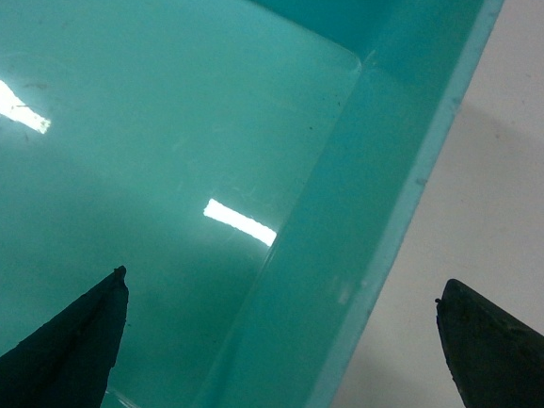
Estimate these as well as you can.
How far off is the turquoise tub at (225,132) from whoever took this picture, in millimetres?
173 millimetres.

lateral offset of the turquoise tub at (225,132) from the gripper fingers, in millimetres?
21 millimetres left.

